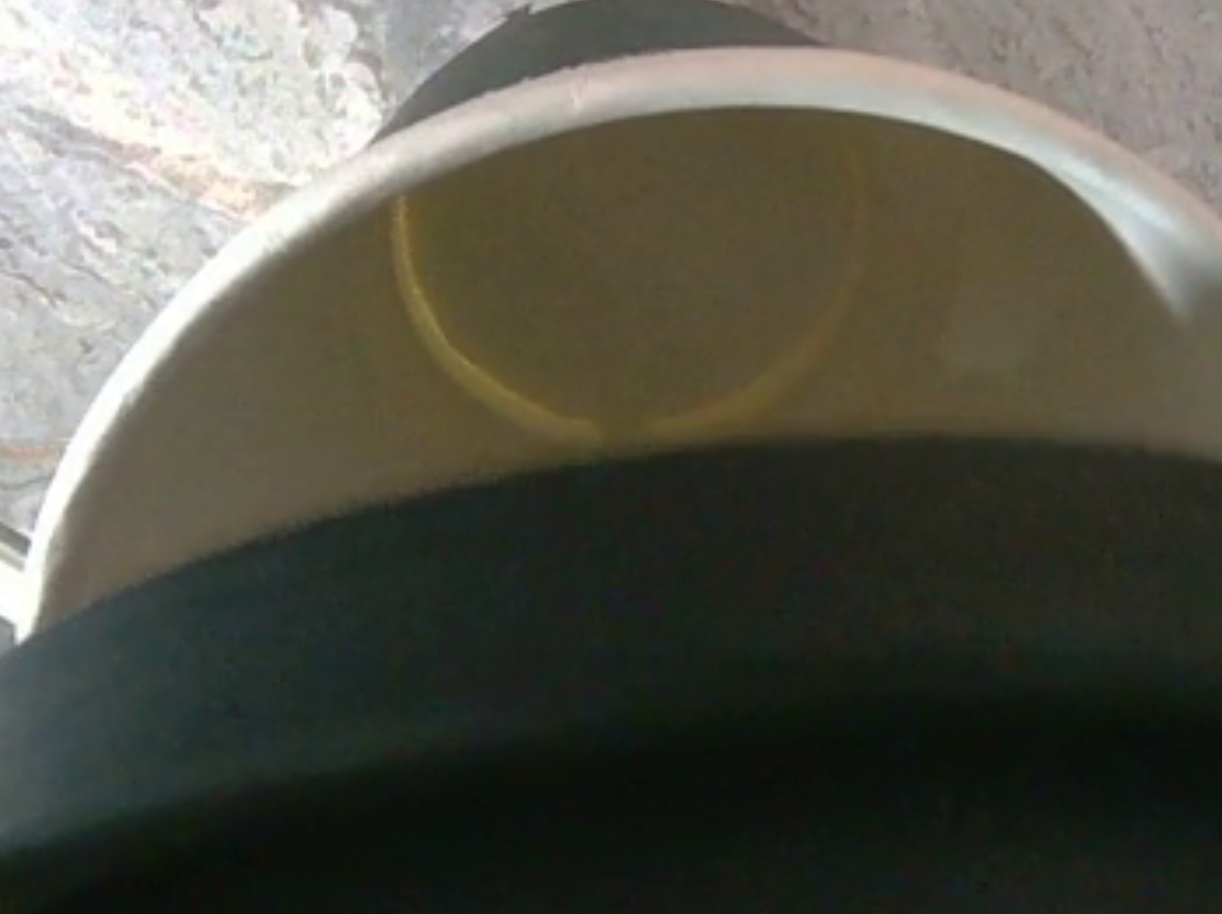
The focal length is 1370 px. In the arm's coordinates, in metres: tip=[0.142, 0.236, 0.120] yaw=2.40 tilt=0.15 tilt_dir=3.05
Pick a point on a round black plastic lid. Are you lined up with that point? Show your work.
Round black plastic lid: at (723, 695)
Going straight down, the gripper lands at: (646, 323)
Gap right in the picture ≈ -0.004 m
Gap up in the picture ≈ 0.036 m, after correcting for the viewing angle (in raw pixels, the point is below the landing spot)
Picture right, in the arm's axes = (cos(yaw), sin(yaw)) = (cos(2.40), sin(2.40)) = (-0.737, 0.675)
Picture up, in the arm's axes = (-sin(yaw), cos(yaw)) = (-0.675, -0.737)
Move = gap right × picture right + gap up × picture up = -0.004 × (-0.737, 0.675) + 0.036 × (-0.675, -0.737) = (-0.021, -0.029) m
Target = tip + move = (0.142, 0.236) + (-0.021, -0.029) = (0.121, 0.207) m
Length of the move = √((-0.021)² + (-0.029)²) = 0.036 m
Lined up (within 0.02 m)? 0.036 ≥ 0.02, so no
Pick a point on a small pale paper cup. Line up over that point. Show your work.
Small pale paper cup: at (653, 292)
Going straight down, the gripper lands at: (646, 323)
Gap right in the picture ≈ 0.002 m
Gap up in the picture ≈ 0.004 m
Picture right, in the arm's axes = (cos(yaw), sin(yaw)) = (cos(2.40), sin(2.40)) = (-0.737, 0.675)
Picture up, in the arm's axes = (-sin(yaw), cos(yaw)) = (-0.675, -0.737)
Move = gap right × picture right + gap up × picture up = 0.002 × (-0.737, 0.675) + 0.004 × (-0.675, -0.737) = (-0.004, -0.002) m
Target = tip + move = (0.142, 0.236) + (-0.004, -0.002) = (0.138, 0.234) m
Length of the move = √((-0.004)² + (-0.002)²) = 0.004 m
Lined up already (within 0.02 m)? 0.004 < 0.02, so yes
